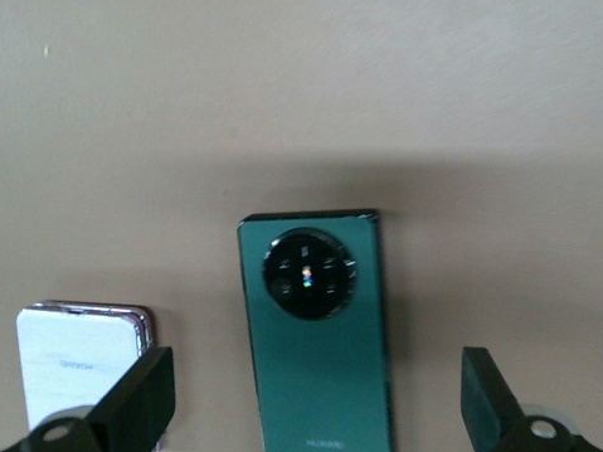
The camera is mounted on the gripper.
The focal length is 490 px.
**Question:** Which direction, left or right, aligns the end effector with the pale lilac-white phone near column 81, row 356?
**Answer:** Hmm, left.

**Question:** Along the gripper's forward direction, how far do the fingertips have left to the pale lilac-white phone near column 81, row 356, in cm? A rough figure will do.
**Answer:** 9 centimeters or so.

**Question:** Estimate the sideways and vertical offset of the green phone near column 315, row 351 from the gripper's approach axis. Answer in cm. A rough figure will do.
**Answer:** In the tool frame, pointing the fingers straight at the green phone near column 315, row 351 calls for a shift of 1 centimeter to the left and 4 centimeters down.

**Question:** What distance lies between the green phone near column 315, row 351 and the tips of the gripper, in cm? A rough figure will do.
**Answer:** roughly 9 centimeters

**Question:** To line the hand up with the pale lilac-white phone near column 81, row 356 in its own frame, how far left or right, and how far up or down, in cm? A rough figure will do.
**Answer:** It's 13 centimeters to the left and 5 centimeters down.

